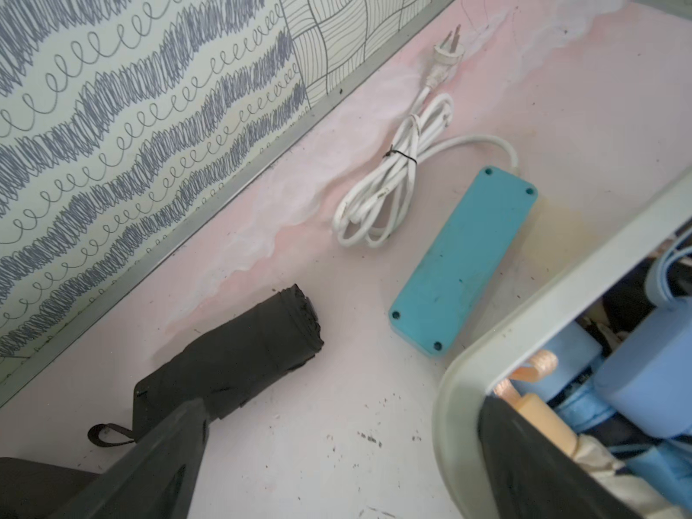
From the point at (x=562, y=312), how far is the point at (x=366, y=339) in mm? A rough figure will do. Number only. 166
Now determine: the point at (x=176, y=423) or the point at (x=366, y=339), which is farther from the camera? point at (x=366, y=339)
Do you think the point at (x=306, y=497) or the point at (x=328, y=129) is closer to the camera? point at (x=306, y=497)
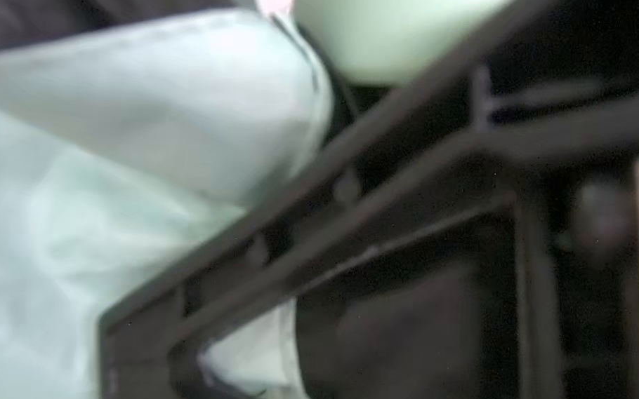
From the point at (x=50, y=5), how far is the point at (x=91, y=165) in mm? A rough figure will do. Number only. 20
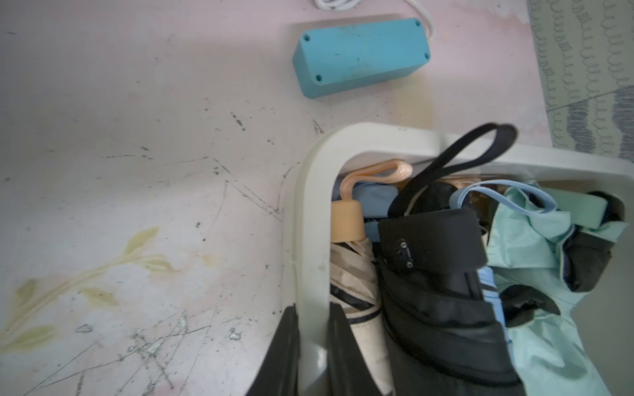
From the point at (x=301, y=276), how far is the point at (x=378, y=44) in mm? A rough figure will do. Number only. 243
